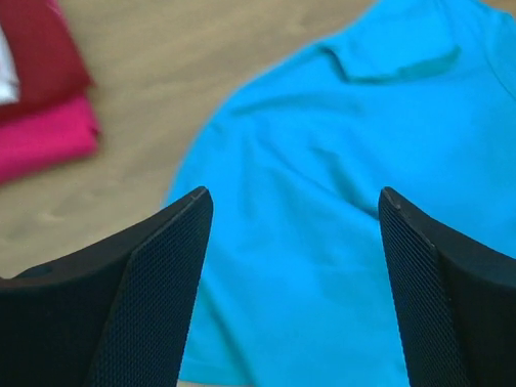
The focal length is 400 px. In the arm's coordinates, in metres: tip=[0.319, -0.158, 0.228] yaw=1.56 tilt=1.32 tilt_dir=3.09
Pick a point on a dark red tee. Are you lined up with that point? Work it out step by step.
Dark red tee: pixel (36, 39)
Where the gripper would land if lowered vertically: (257, 273)
Gap right in the picture ≈ -0.199 m
Gap up in the picture ≈ 0.176 m
Picture right, in the arm's axes = (cos(yaw), sin(yaw)) = (cos(1.56), sin(1.56)) = (0.011, 1.000)
Picture up, in the arm's axes = (-sin(yaw), cos(yaw)) = (-1.000, 0.011)
Move = gap right × picture right + gap up × picture up = -0.199 × (0.011, 1.000) + 0.176 × (-1.000, 0.011) = (-0.178, -0.197) m
New position = tip + move = (0.319, -0.158) + (-0.178, -0.197) = (0.141, -0.355) m
Distance to move = √((-0.178)² + (-0.197)²) = 0.266 m
Lined up (within 0.02 m)? 0.266 ≥ 0.02, so no
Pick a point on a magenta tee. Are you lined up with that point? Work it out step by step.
Magenta tee: pixel (31, 146)
Where the gripper would land if lowered vertically: (257, 273)
Gap right in the picture ≈ -0.187 m
Gap up in the picture ≈ 0.087 m
Picture right, in the arm's axes = (cos(yaw), sin(yaw)) = (cos(1.56), sin(1.56)) = (0.011, 1.000)
Picture up, in the arm's axes = (-sin(yaw), cos(yaw)) = (-1.000, 0.011)
Move = gap right × picture right + gap up × picture up = -0.187 × (0.011, 1.000) + 0.087 × (-1.000, 0.011) = (-0.089, -0.186) m
New position = tip + move = (0.319, -0.158) + (-0.089, -0.186) = (0.230, -0.344) m
Distance to move = √((-0.089)² + (-0.186)²) = 0.206 m
Lined up (within 0.02 m)? 0.206 ≥ 0.02, so no
